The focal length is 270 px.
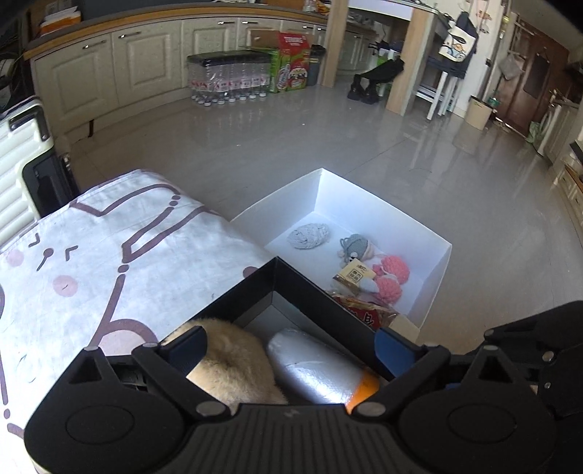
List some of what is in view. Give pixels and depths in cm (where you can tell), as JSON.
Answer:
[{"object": "orange band", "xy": [364, 390]}, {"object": "beige fluffy toy", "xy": [233, 365], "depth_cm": 15.2}, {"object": "white box", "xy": [364, 204], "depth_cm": 52.7}, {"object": "black box", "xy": [292, 277], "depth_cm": 21.1}, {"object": "cartoon-print cloth", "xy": [109, 248], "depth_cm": 28.1}]

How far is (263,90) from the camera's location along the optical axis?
120.6cm

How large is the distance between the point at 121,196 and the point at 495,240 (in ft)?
3.197

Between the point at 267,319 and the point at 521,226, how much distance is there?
1113 mm

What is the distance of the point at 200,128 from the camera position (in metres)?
0.909

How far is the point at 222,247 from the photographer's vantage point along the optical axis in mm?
304

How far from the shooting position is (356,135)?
3.285 ft

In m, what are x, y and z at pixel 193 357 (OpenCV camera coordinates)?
(-0.047, 0.044, 0.121)

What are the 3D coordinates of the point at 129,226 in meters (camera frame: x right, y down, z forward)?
(-0.210, -0.050, 0.306)

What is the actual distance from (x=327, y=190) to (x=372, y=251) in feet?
0.530

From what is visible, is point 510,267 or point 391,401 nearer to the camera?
point 391,401

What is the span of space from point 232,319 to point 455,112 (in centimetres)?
273.4

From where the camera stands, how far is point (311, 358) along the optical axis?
19.1 centimetres

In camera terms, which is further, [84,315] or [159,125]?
[159,125]

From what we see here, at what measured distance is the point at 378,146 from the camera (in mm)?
967

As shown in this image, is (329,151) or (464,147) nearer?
(329,151)

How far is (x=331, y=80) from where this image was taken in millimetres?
1514

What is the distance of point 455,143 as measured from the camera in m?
1.232
